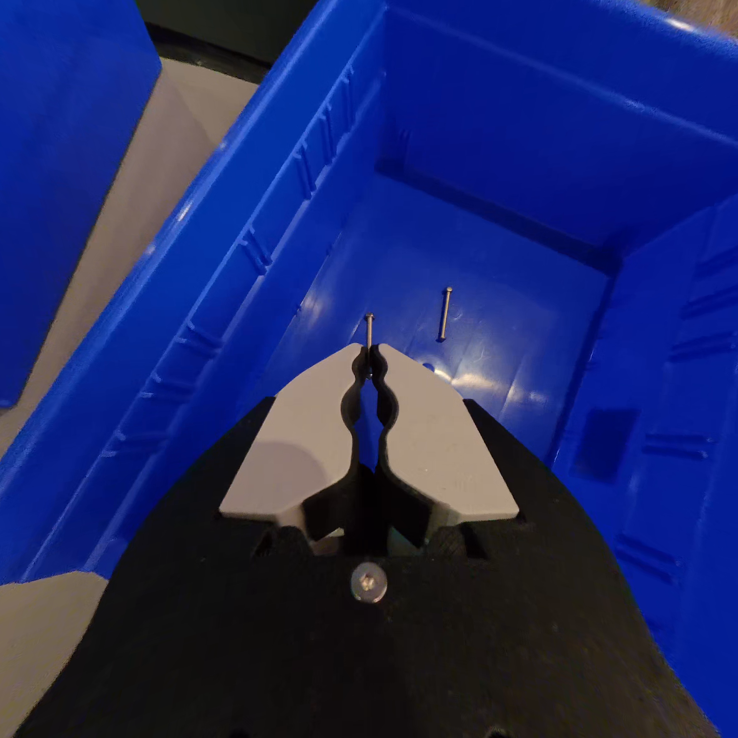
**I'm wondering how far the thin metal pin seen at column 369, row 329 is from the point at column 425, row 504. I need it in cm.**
10.3 cm.

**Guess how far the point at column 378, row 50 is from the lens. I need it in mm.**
158 mm.

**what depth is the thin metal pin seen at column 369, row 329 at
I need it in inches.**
6.1 in.

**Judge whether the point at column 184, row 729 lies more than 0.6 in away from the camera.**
Yes.

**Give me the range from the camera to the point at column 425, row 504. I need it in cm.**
6.6 cm.

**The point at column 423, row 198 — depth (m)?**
0.218 m.

